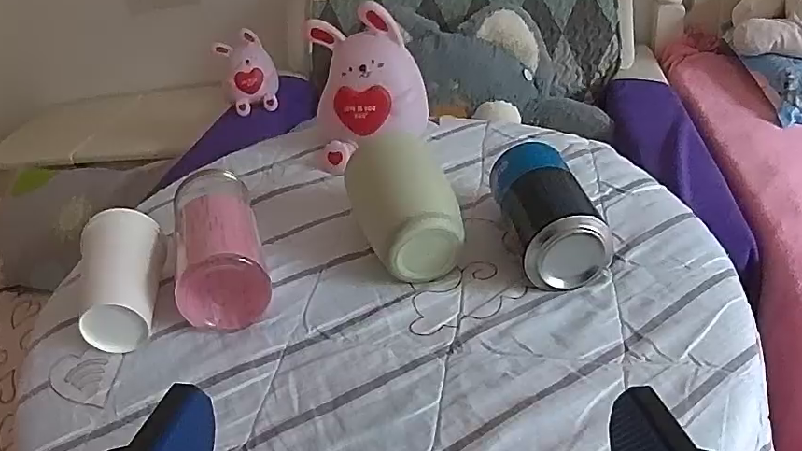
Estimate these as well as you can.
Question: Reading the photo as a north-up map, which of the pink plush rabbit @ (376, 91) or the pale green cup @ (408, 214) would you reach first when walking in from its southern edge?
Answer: the pale green cup

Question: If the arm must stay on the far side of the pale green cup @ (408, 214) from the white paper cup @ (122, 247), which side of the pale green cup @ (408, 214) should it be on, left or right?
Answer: right

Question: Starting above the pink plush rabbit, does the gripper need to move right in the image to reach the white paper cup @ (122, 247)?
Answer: no

